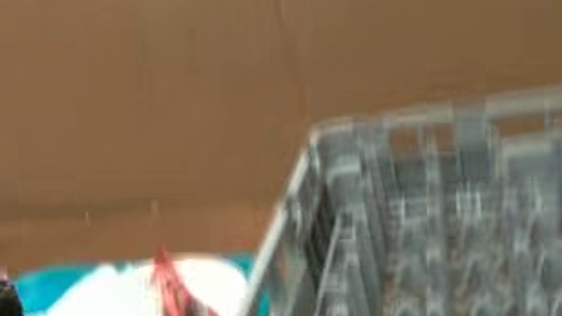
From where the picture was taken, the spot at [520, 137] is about 22.0in away.
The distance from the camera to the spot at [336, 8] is 23.8in.
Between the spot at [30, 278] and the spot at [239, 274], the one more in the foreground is the spot at [239, 274].
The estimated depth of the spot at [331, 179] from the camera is 23.0in.
